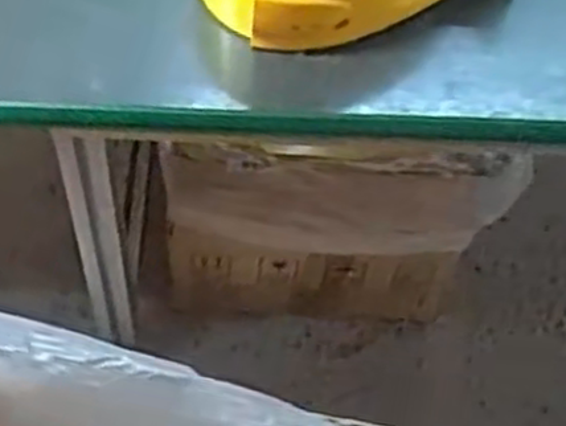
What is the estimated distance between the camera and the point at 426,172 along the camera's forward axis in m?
0.934

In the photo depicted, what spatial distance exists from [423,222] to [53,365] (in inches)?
30.14

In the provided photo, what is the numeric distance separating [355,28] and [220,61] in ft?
0.255

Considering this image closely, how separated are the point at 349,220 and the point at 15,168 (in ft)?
1.260

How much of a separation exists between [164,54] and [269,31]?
7.2 cm

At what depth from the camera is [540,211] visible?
48.16 inches

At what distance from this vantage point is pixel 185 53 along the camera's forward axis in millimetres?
517

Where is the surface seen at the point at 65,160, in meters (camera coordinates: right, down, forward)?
(-0.172, -0.041, 0.730)

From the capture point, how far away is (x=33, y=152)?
727 mm

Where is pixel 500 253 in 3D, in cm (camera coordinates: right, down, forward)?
(27.9, 5.0, 125.9)

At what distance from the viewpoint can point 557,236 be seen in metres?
1.231

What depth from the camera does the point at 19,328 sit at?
0.253 m

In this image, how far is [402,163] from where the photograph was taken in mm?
923

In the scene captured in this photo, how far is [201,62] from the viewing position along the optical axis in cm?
52.0

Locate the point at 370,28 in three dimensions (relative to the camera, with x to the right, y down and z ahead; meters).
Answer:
(0.046, -0.098, 0.497)

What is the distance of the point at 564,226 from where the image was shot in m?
1.226

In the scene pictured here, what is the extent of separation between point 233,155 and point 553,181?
0.491 m
